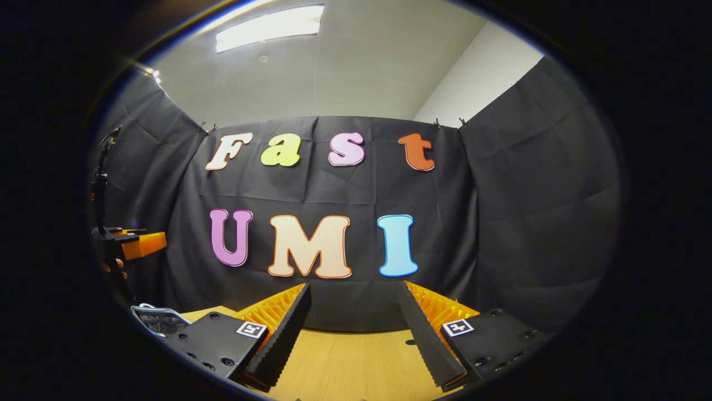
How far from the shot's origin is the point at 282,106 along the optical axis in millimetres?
2009

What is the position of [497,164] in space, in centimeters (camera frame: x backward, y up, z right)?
(-68.8, 24.6, 73.9)

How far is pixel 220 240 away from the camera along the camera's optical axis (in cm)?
67.0

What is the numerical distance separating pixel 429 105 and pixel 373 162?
5.581 feet

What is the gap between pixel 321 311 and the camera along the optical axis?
2.066ft

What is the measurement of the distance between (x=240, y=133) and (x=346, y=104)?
5.475 ft

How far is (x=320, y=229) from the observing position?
2.458 ft

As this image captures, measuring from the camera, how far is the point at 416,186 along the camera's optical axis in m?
0.848

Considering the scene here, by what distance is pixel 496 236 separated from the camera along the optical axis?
2.144 ft

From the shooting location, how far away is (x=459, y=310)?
8.6 cm

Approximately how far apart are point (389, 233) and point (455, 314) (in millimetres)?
683

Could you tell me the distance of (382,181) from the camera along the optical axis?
0.854 meters

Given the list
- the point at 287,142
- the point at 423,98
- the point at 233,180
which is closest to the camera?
the point at 233,180

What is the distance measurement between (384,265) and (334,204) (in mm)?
375

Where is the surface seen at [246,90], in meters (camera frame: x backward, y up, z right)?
(-1.530, 1.754, -1.483)

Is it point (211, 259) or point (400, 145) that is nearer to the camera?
point (211, 259)

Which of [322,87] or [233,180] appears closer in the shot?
[233,180]

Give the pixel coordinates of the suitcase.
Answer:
(158,318)
